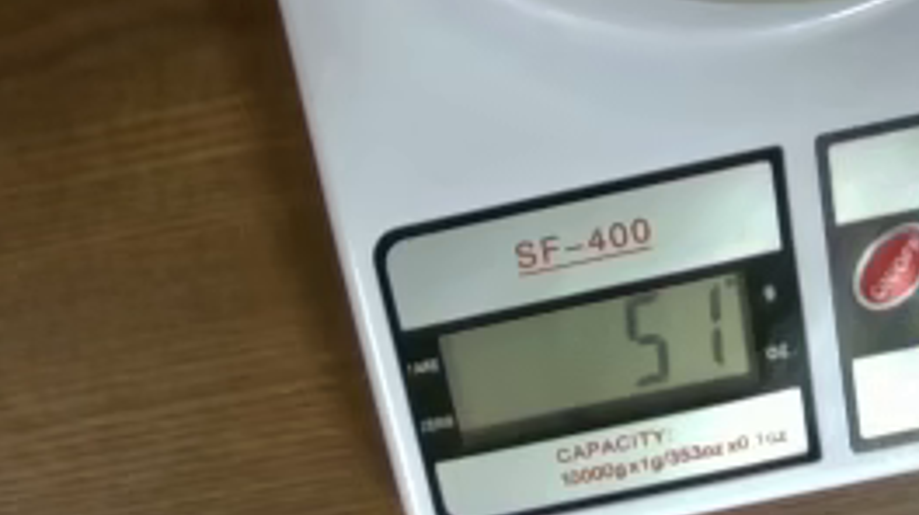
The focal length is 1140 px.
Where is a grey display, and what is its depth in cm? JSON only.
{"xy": [659, 342], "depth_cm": 19.3}
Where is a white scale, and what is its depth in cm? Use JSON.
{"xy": [816, 245], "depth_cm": 18.8}
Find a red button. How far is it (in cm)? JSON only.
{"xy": [899, 259], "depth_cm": 18.8}
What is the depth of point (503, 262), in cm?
18.8
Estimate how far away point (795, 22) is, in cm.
17.6
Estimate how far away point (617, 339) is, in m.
0.193
